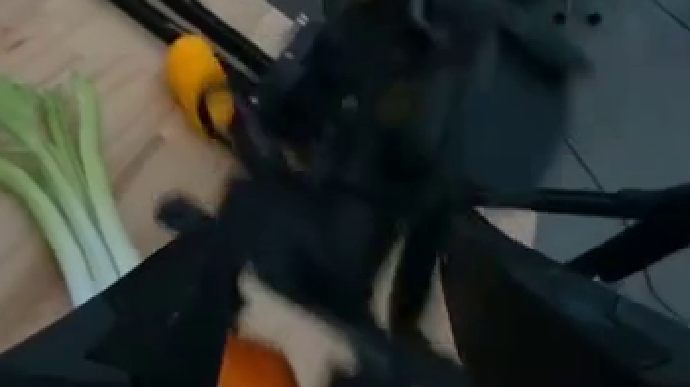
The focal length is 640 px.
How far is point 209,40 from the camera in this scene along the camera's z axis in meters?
0.748

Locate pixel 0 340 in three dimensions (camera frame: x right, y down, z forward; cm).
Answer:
(-26.0, 11.1, 46.6)

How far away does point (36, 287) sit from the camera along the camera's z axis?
500 millimetres

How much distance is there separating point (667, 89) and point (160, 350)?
4.267m

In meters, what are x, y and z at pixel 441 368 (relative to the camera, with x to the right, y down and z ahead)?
(0.038, 0.070, 0.268)

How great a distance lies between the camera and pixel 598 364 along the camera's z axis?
0.068 metres

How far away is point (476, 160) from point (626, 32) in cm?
419.0

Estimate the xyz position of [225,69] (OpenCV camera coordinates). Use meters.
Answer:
(-0.142, -0.146, 0.731)

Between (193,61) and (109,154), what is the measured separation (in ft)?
0.453

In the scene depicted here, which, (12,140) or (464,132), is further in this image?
(12,140)

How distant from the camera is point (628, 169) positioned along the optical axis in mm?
3045

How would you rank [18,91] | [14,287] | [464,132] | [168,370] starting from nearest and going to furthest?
1. [168,370]
2. [464,132]
3. [14,287]
4. [18,91]

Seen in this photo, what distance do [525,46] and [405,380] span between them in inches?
5.74

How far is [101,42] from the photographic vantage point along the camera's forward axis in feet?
2.181

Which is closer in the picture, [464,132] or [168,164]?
[464,132]

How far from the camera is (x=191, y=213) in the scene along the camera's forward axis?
347 mm

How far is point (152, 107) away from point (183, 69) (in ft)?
0.171

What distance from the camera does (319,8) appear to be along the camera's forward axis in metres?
2.402

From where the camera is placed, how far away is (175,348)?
6.9 cm

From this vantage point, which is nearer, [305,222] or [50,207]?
[305,222]

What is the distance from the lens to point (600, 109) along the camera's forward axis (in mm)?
3229

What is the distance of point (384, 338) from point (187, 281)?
203 mm

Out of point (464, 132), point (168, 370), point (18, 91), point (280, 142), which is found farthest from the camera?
point (280, 142)
